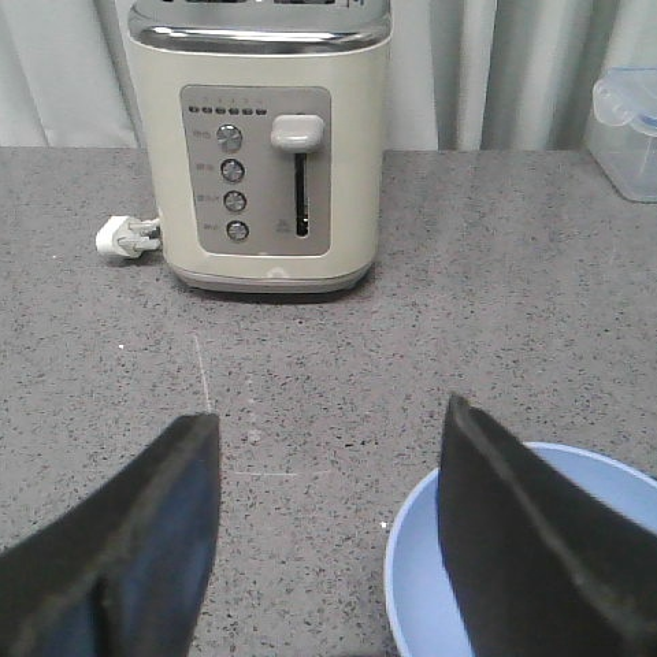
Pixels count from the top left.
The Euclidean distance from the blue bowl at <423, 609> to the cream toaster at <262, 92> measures 266 millimetres.
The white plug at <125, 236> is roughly 39 millimetres across.
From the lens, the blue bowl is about 272 millimetres away.
